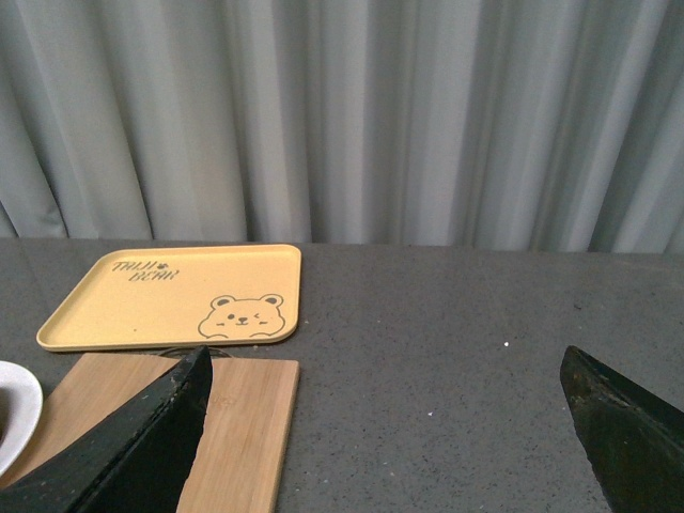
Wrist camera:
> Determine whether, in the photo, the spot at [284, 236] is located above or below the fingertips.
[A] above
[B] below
A
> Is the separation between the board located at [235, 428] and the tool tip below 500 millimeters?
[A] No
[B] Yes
B
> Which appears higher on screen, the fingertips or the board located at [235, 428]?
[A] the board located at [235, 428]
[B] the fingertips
B
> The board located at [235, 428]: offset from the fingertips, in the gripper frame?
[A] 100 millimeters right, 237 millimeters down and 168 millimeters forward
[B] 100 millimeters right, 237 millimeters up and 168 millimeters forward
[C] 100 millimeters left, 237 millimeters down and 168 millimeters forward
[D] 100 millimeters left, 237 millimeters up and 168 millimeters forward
C
